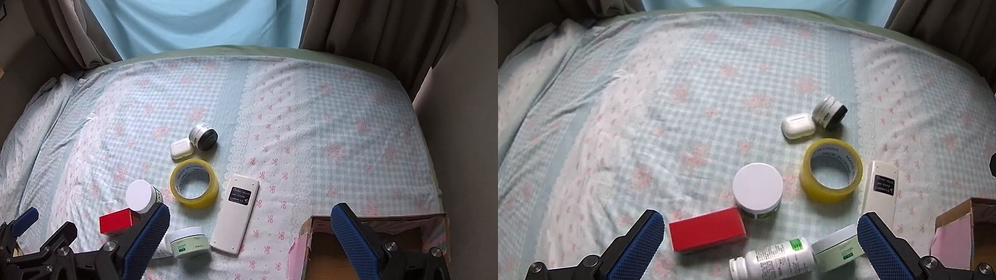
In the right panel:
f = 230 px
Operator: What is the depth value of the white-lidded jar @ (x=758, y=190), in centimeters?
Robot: The white-lidded jar @ (x=758, y=190) sits about 30.3 cm away.
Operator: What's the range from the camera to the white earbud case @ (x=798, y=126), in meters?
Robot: Somewhere near 0.397 m.
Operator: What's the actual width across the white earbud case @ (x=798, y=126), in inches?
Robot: Around 2.3 in, I'd say.
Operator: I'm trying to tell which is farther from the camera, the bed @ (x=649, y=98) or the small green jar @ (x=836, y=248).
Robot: The bed is the more distant one.
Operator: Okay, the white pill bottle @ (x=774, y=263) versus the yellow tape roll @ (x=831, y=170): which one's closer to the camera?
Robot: The closer one is the white pill bottle.
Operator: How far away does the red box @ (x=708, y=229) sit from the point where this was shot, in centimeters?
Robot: Looks like 28.8 cm.
